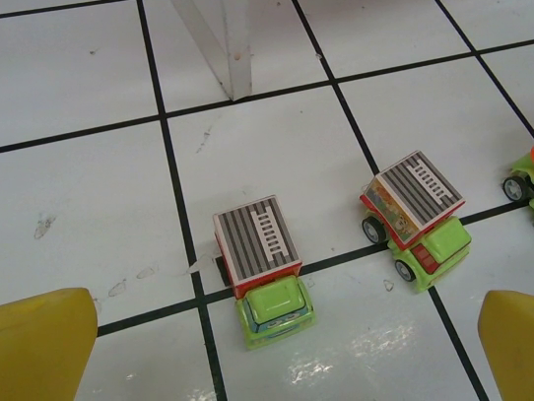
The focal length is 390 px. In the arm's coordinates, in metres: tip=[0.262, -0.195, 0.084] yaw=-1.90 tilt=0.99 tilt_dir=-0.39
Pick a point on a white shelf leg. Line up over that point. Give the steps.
White shelf leg: pixel (232, 18)
Where the gripper would land: (271, 339)
Error right in the image ≈ -0.022 m
Error up in the image ≈ 0.123 m
Image right, in the arm's axes = (cos(yaw), sin(yaw)) = (cos(-1.90), sin(-1.90)) = (-0.323, -0.946)
Image up, in the arm's axes = (-sin(yaw), cos(yaw)) = (0.946, -0.323)
Move = error right * image right + error up * image up = -0.022 * (-0.323, -0.946) + 0.123 * (0.946, -0.323) = (0.123, -0.019) m
Target = tip + move = (0.262, -0.195) + (0.123, -0.019) = (0.385, -0.214) m
Length of the move = sqrt(0.123^2 + (-0.019)^2) = 0.124 m
Lined up to begin with (within 0.02 m)? 0.124 >= 0.02, so no
